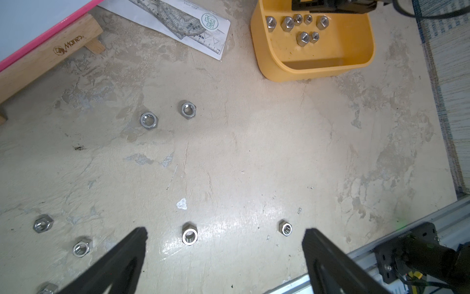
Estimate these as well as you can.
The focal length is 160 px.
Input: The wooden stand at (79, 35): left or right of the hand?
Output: left
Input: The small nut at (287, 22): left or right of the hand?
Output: right
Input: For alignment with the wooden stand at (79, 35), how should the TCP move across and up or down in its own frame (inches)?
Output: 7.1 in to the left, 4.2 in up
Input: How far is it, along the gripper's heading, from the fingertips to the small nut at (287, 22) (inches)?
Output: 13.6 in
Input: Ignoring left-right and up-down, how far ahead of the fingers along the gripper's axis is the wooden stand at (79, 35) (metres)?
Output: 0.169 m
